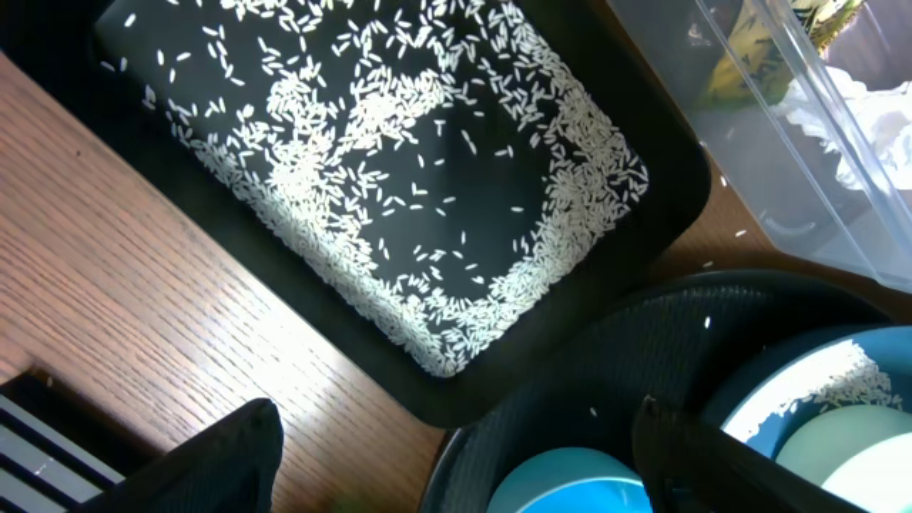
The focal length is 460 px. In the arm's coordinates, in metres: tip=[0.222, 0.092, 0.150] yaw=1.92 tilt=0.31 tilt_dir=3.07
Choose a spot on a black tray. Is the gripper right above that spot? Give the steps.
Black tray: pixel (46, 26)
Spot straight below the gripper: (421, 268)
Gap right in the picture ≈ -0.160 m
Gap up in the picture ≈ 0.110 m
Picture right, in the arm's axes = (cos(yaw), sin(yaw)) = (cos(1.92), sin(1.92)) = (-0.342, 0.940)
Picture up, in the arm's axes = (-sin(yaw), cos(yaw)) = (-0.940, -0.342)
Move = gap right · picture right + gap up · picture up = -0.160 · (-0.342, 0.940) + 0.110 · (-0.940, -0.342) = (-0.049, -0.188) m
Target = tip + move = (0.222, 0.092) + (-0.049, -0.188) = (0.173, -0.096) m
Distance to move = √((-0.049)² + (-0.188)²) = 0.194 m
Lined up (within 0.02 m)? 0.194 ≥ 0.02, so no
